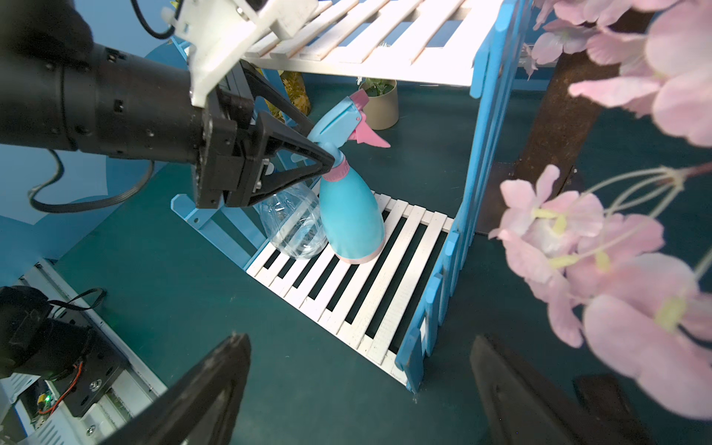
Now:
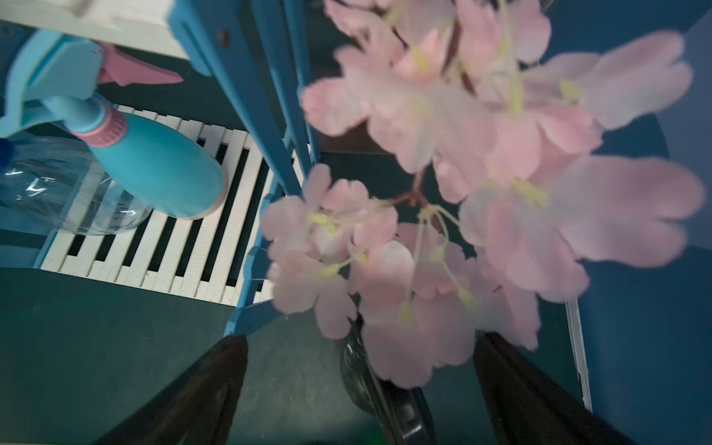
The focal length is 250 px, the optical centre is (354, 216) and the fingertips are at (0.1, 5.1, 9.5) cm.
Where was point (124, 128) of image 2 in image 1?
[344, 174]
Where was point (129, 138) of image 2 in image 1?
[345, 180]
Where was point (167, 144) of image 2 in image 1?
[363, 192]
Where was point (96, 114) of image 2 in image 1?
[339, 158]
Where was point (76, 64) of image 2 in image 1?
[346, 124]
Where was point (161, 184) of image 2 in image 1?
[347, 222]
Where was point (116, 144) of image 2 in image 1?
[338, 181]
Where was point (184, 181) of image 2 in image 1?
[360, 226]
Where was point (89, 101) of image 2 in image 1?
[338, 149]
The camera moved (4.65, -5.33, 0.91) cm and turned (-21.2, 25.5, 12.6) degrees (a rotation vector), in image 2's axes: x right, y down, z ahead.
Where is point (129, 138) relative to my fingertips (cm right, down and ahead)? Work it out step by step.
In image 1: (345, 180)
Lens distortion: small
With the camera's turn undone = (345, 180) rotated by (21.2, -25.5, -12.6) degrees = (189, 79)
Disparity in x = 189 - 129 = 60 px
Pixels from centre = 189 - 354 = -165 px
Depth = (focal length × move right - pixels from centre × move ahead) / disparity = (250 × 4.65 - (-165) × 0.91) / 60 = (1162.5 - (-150.15)) / 60 = 1312.65 / 60 = 21.9 cm
Right of the camera ≈ -19.8 cm
Down from the camera ≈ -6.3 cm
From the fingertips = (right, down, depth) - fingertips = (-19.8, -6.3, 21.9) - (0.1, 5.1, 9.5) = (-19.9, -11.4, 12.4) cm
Between the fingers? no
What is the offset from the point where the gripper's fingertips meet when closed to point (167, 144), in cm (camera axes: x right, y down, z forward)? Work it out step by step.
In image 1: (363, 192)
Lens distortion: small
With the camera's turn undone = (363, 192) rotated by (21.2, -25.5, -12.6) degrees = (220, 94)
Disparity in x = 220 - 167 = 53 px
Pixels from centre = 220 - 354 = -134 px
Depth = (focal length × move right - pixels from centre × move ahead) / disparity = (250 × 4.65 - (-134) × 0.91) / 53 = (1162.5 - (-121.94)) / 53 = 1284.44 / 53 = 24.2 cm
Right of the camera ≈ -18.2 cm
Down from the camera ≈ -6.5 cm
From the fingertips = (right, down, depth) - fingertips = (-18.2, -6.5, 24.2) - (0.1, 5.1, 9.5) = (-18.3, -11.6, 14.7) cm
Between the fingers? no
